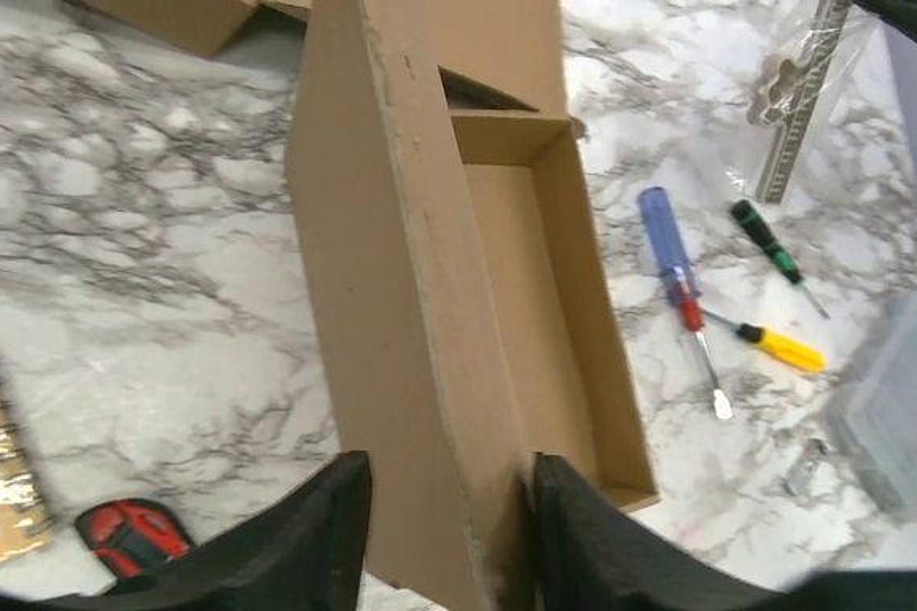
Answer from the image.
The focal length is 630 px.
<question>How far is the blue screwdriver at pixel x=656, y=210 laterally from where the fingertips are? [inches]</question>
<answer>It's 5.9 inches right.</answer>
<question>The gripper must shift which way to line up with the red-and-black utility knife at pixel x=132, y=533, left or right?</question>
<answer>Left, that's it.</answer>
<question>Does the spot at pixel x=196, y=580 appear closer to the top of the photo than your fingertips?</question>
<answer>No.</answer>
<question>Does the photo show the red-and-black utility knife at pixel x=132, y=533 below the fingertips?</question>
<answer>Yes.</answer>
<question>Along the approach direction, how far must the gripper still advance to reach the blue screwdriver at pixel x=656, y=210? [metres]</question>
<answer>0.352 metres ahead.</answer>
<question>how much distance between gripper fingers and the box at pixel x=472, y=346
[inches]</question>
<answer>The fingertips are 1.2 inches from the box at pixel x=472, y=346.</answer>
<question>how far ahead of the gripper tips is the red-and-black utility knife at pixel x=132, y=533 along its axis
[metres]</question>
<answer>Approx. 0.063 metres.</answer>
